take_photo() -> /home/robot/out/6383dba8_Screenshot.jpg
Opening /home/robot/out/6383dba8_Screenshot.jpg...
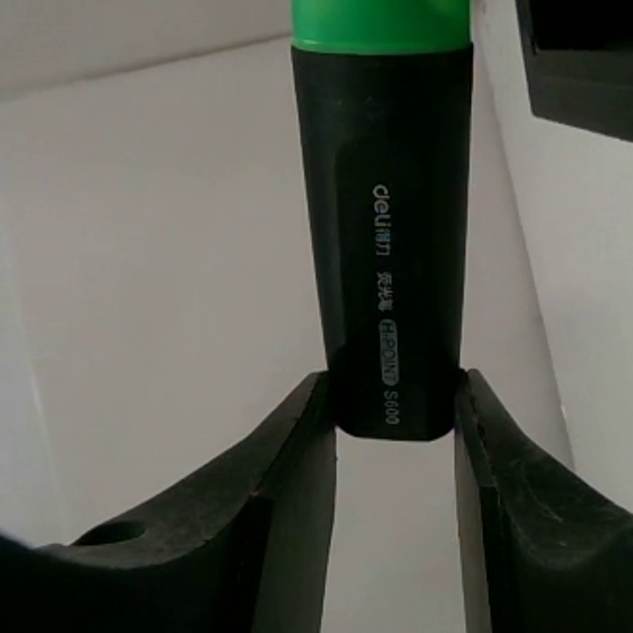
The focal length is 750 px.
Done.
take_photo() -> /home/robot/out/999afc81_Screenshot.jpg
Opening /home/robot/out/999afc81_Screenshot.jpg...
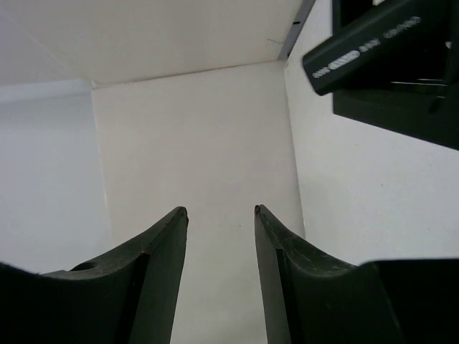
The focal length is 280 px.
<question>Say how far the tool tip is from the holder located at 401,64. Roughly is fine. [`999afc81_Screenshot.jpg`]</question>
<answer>about 107 mm</answer>
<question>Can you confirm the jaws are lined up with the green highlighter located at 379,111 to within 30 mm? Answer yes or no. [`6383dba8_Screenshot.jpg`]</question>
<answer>no</answer>
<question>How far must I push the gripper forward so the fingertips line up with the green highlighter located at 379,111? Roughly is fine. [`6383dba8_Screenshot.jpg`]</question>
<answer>about 10 mm</answer>
